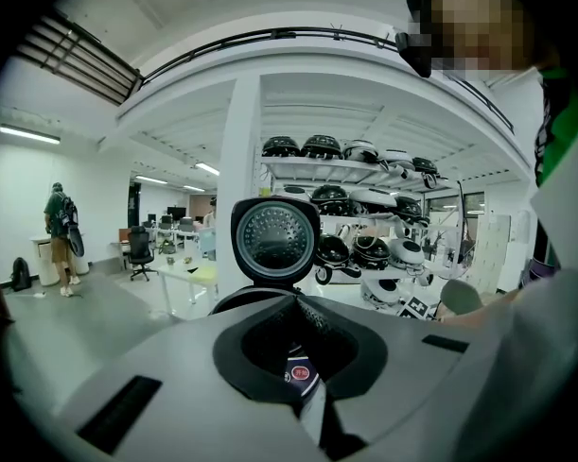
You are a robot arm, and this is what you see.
Pixel <205, 178> and pixel <416, 187>: which one is nearer to the camera?

pixel <416, 187>

Pixel <391, 122> and pixel <275, 150>: which one is nearer to the camera?

pixel <275, 150>

Pixel <211, 157> and pixel <335, 123>: which one is nearer to the camera?

pixel <335, 123>

How far would I have to move to get from pixel <335, 123> to pixel <227, 241> in a straight line (feet)? Roughly is fine.

7

Tell me if pixel <227, 241> is nearer to the camera than 5 feet.

yes

